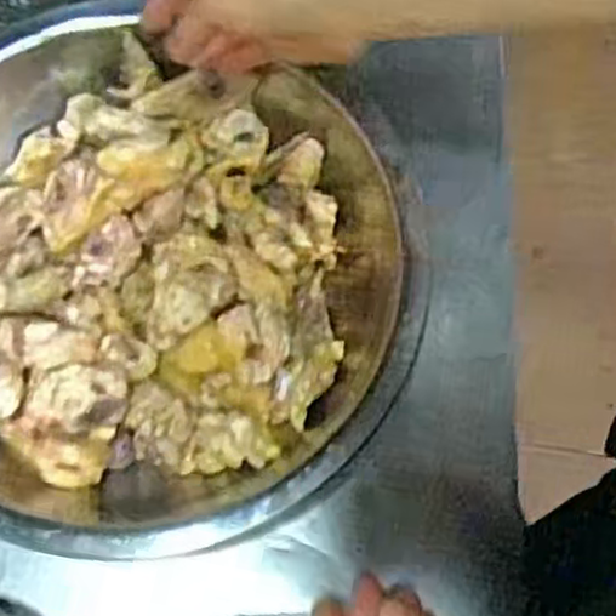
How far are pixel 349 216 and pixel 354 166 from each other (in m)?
0.032

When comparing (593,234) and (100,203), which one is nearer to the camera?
(100,203)

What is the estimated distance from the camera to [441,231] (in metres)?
0.623

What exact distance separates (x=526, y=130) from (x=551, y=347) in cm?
38.9

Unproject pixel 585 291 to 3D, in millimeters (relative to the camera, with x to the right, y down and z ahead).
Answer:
(472, -27, 1612)

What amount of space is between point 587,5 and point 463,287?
0.731ft

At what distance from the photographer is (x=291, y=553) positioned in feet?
1.834

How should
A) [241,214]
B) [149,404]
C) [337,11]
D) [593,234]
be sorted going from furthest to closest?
[593,234] > [241,214] > [149,404] > [337,11]

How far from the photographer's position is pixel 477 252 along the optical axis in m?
0.618

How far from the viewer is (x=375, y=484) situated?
0.572 metres

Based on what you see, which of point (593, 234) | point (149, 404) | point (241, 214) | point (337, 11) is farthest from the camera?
point (593, 234)

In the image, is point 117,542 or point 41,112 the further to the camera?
point 41,112

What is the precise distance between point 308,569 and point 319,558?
10mm

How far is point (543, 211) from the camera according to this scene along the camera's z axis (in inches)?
65.12

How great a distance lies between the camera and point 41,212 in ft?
1.845

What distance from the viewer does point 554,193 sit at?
1.658 meters

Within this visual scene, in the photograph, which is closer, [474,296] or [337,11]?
[337,11]

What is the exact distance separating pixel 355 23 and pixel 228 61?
140 mm

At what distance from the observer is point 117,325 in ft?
1.879

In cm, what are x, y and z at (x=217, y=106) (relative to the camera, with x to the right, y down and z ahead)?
(-5.6, -12.5, 58.9)

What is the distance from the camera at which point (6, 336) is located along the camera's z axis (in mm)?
544

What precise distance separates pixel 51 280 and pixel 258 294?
0.126 meters

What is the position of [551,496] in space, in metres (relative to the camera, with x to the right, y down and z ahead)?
(0.376, 0.292, 1.436)
